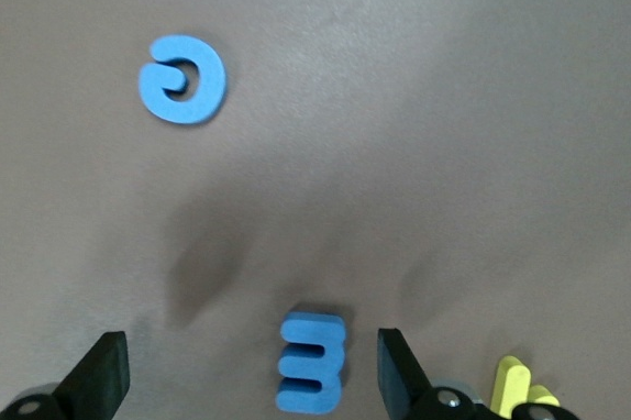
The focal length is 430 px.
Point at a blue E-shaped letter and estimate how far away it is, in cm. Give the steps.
Location: (313, 361)
Endpoints: (306, 414), (315, 313)
Size in the image = √((315 − 306)² + (414 − 313)²) = 101 px
Actual size ≈ 3.8 cm
Depth = focal length × actual size ÷ size in the image = 430 × 3.8 ÷ 101 = 16.2 cm
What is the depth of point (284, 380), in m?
0.165
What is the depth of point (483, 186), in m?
0.157
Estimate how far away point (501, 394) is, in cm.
15.5
